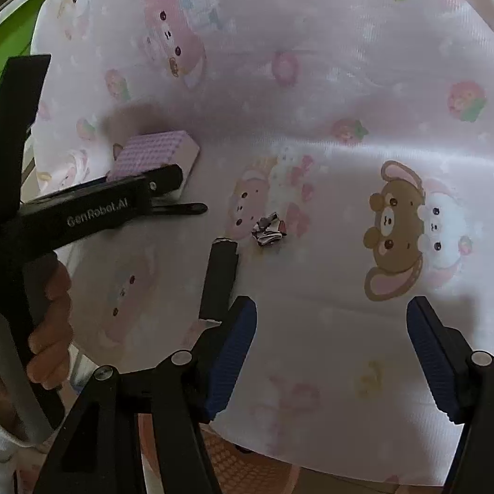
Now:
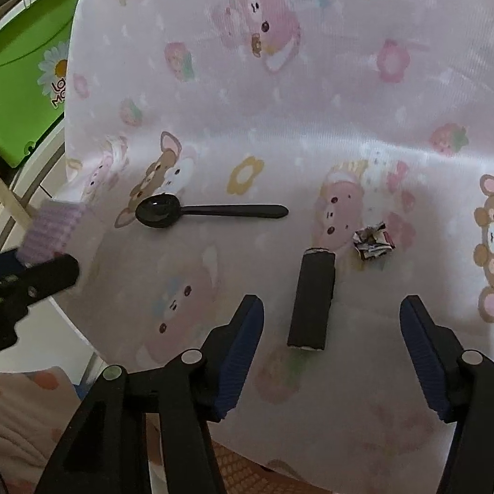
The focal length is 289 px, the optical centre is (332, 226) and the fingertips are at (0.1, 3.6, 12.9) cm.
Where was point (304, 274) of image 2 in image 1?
[211, 260]
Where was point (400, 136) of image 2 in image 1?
[304, 133]
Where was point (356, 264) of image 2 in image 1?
[256, 250]
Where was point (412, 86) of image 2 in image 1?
[305, 87]
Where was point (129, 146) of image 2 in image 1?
[88, 158]
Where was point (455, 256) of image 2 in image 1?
[346, 240]
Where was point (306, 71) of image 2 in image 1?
[216, 85]
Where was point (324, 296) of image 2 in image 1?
[227, 278]
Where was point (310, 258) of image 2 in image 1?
[216, 246]
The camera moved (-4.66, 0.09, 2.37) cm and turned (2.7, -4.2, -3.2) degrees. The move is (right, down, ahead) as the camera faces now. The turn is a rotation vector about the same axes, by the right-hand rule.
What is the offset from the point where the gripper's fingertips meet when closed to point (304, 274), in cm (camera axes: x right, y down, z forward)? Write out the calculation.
In image 1: (211, 260)
Lens distortion: too large to triangulate
Depth by eye ~ 13.9 cm
Right of the camera = (x - centre x) * depth / focal length = (304 - 332) * 13.9 / 289 = -1.3 cm
Down from the camera = (y - centre y) * depth / focal length = (274 - 226) * 13.9 / 289 = 2.3 cm
Offset = (right, down, depth) - fingertips = (-1.3, 2.3, 13.9) - (0.1, 3.6, 12.9) = (-1.4, -1.3, 1.0) cm
Would the fingertips close on that exact spot? maybe
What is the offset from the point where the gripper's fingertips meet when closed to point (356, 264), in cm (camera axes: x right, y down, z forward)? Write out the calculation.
In image 1: (256, 250)
Lens distortion: small
Without the rotation = (256, 250) rotated by (-2.7, 4.2, 3.2) degrees = (276, 260)
Parallax in x = 276 - 356 = -80 px
Pixels from centre = 276 - 332 = -56 px
Depth = (focal length * move right - pixels from centre * move ahead) / parallax = (289 * (-4.66) - (-56) * 2.37) / (-80) = (-1346.74 - (-132.72)) / (-80) = -1214.02 / (-80) = 15.2 cm
Right of the camera = (x - centre x) * depth / focal length = (356 - 332) * 15.2 / 289 = 1.3 cm
Down from the camera = (y - centre y) * depth / focal length = (264 - 226) * 15.2 / 289 = 2.0 cm
Offset = (right, down, depth) - fingertips = (1.3, 2.0, 15.2) - (0.1, 3.6, 12.9) = (1.2, -1.6, 2.3) cm
Would the fingertips close on that exact spot? no
